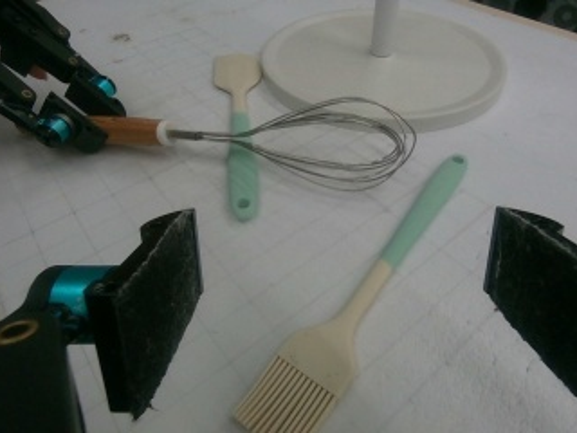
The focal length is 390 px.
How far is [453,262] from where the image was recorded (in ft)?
0.650

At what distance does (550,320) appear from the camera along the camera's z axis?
3.02 inches

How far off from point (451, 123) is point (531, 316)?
22.1 cm

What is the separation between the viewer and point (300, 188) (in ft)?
0.791

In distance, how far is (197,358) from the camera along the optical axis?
0.562 feet

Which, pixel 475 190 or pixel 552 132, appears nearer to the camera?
pixel 475 190

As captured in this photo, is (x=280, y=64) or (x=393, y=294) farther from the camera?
(x=280, y=64)

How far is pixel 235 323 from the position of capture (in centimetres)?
18.1

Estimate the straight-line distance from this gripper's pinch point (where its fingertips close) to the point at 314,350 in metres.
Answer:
0.072

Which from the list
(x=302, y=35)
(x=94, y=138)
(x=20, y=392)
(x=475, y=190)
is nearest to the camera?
(x=20, y=392)

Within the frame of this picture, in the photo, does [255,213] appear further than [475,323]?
Yes

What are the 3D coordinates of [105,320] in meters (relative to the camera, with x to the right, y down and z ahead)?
(-0.030, 0.017, 0.065)

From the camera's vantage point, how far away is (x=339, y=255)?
0.205 m

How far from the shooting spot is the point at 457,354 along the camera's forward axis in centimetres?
16.6

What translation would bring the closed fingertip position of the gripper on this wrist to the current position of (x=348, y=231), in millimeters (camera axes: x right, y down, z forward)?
(20, 2, 104)

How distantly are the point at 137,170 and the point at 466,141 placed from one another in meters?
0.222

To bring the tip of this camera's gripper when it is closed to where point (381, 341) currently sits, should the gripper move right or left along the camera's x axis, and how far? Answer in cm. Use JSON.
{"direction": "right", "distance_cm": 2.8}

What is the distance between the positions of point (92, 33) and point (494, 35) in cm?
41.6

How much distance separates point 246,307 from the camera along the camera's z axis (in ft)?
0.612

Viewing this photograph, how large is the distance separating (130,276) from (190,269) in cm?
2.8

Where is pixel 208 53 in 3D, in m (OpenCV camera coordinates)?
(-0.076, -0.156, 0.376)

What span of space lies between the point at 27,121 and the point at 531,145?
0.321 m

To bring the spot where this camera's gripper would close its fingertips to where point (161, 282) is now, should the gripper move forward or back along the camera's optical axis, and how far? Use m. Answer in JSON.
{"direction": "back", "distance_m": 0.031}

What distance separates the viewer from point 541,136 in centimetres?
26.7

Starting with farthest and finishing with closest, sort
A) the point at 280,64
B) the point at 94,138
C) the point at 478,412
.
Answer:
the point at 280,64 → the point at 94,138 → the point at 478,412

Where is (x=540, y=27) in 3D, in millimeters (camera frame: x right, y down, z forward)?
(259, -195, 390)

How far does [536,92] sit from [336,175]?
0.192 metres
